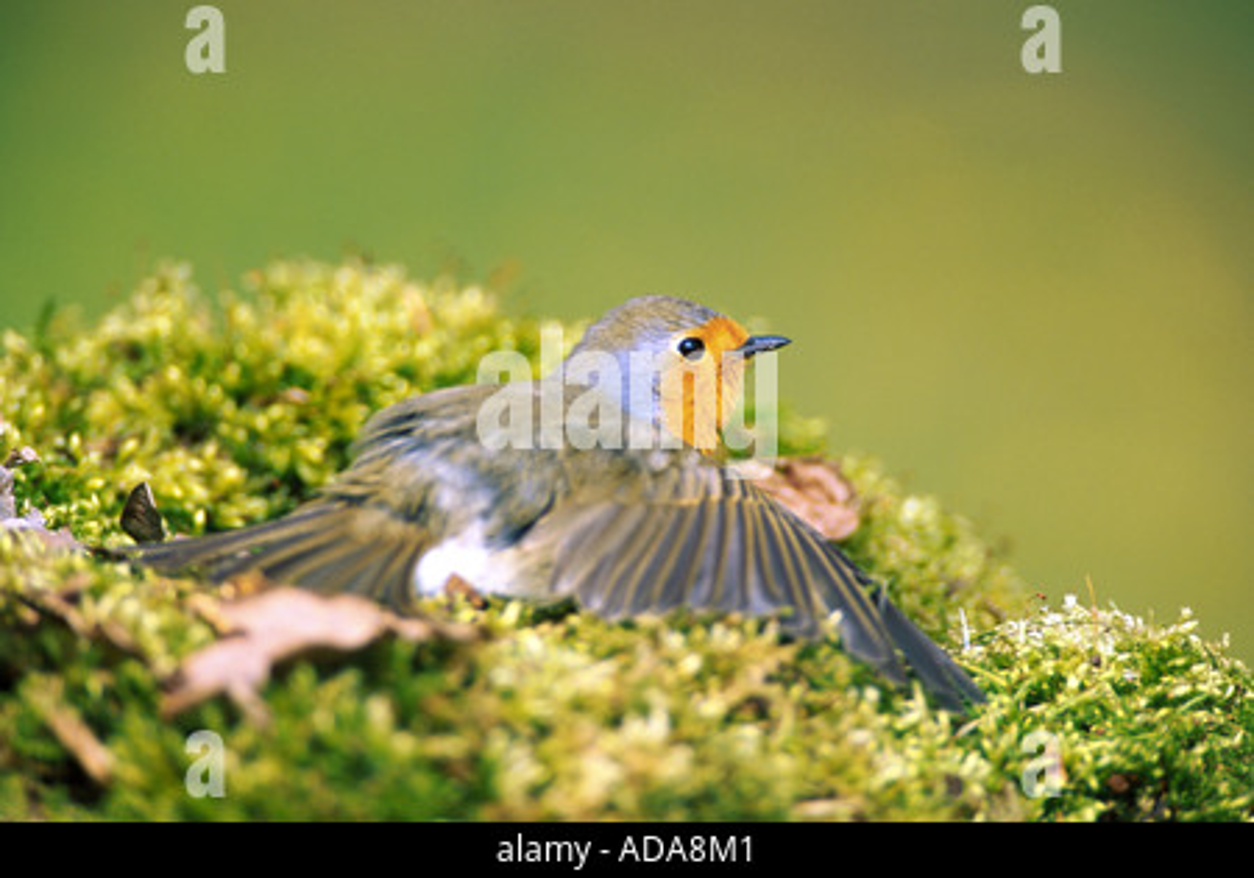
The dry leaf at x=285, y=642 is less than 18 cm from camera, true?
no
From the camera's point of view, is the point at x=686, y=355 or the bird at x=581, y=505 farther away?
point at x=686, y=355
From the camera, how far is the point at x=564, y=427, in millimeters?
348
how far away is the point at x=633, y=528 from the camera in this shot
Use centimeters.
31.7
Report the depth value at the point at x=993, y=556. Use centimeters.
48.2
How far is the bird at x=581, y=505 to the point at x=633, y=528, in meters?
0.014
